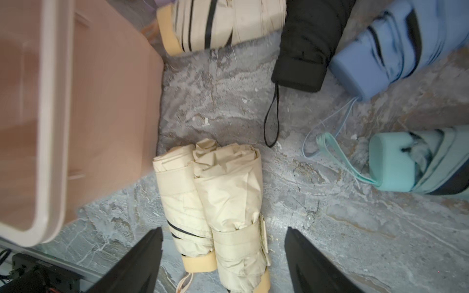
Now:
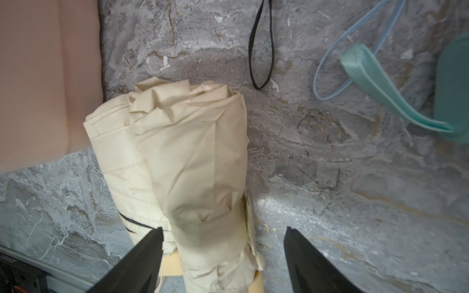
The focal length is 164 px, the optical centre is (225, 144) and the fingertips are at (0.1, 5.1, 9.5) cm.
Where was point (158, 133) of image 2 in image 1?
[216, 178]
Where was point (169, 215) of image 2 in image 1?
[217, 226]
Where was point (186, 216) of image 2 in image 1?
[227, 226]
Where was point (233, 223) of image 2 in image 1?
[254, 232]
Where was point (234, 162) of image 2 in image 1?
[257, 195]
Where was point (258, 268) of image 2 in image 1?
[267, 264]
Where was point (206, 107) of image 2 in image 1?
[244, 164]
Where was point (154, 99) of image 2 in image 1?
[214, 157]
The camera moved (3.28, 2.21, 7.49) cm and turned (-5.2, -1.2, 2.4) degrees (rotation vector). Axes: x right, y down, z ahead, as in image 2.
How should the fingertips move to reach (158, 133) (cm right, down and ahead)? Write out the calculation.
Match in image 1: (216, 178)
Lens distortion: small
With the camera's turn undone = (216, 178) rotated by (5.2, 1.2, -2.4) degrees = (221, 163)
Parallax in x = 221 − 158 = 63 px
Pixels from centre = 221 − 225 = -4 px
Depth = (focal length × move right − pixels from centre × move ahead) ÷ parallax = (164 × 3.28 − (-4) × 7.49) ÷ 63 = (537.92 − (-29.96)) ÷ 63 = 567.88 ÷ 63 = 9.0 cm
Right of the camera = (x − centre x) × depth ÷ focal length = (158 − 225) × 9.0 ÷ 164 = -3.7 cm
Down from the camera = (y − centre y) × depth ÷ focal length = (133 − 144) × 9.0 ÷ 164 = -0.6 cm
From the fingertips = (right, down, depth) − fingertips = (-3.7, -0.6, 9.0) − (0.1, 5.1, 9.5) = (-3.8, -5.7, -0.5) cm
Would closing now pinch that exact spot? no
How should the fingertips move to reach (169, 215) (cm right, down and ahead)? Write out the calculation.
Match in image 1: (217, 226)
Lens distortion: small
With the camera's turn undone = (217, 226) rotated by (5.2, 1.2, -2.4) degrees = (224, 208)
Parallax in x = 224 − 169 = 55 px
Pixels from centre = 224 − 225 = -1 px
Depth = (focal length × move right − pixels from centre × move ahead) ÷ parallax = (164 × 3.28 − (-1) × 7.49) ÷ 55 = (537.92 − (-7.49)) ÷ 55 = 545.41 ÷ 55 = 9.9 cm
Right of the camera ≈ -3.4 cm
Down from the camera ≈ 4.0 cm
From the fingertips = (right, down, depth) − fingertips = (-3.4, 4.0, 9.9) − (0.1, 5.1, 9.5) = (-3.5, -1.1, 0.4) cm
Would closing now pinch that exact spot? maybe
